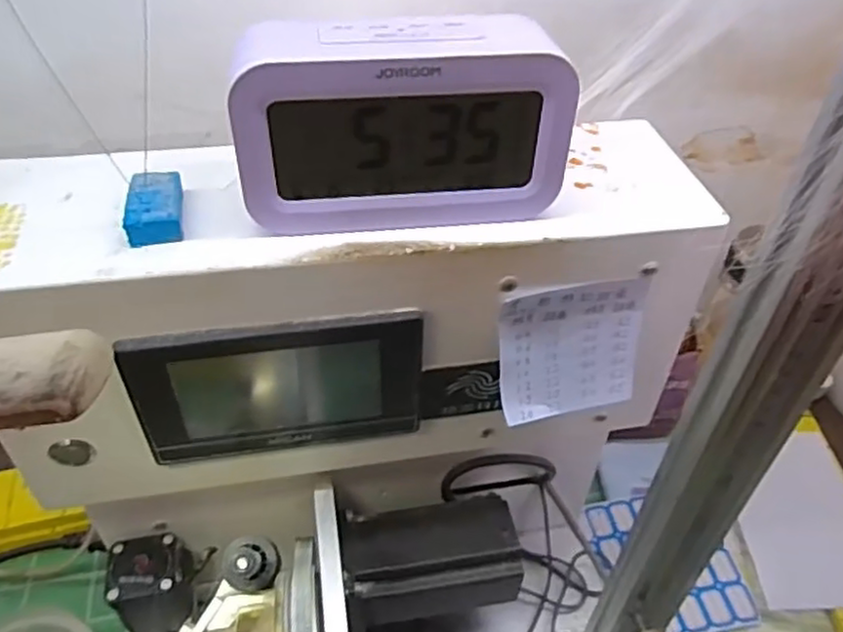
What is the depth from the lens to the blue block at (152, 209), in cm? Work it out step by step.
Opposite edges: (152, 171), (152, 244)
Real span parallel to the image plane ≈ 3.2 cm
Apparent span = 244 − 171 = 73 px
Focal length ≈ 690 px
Distance from the camera = focal length × real span / apparent span = 690 × 3.2 / 73 = 30.2 cm
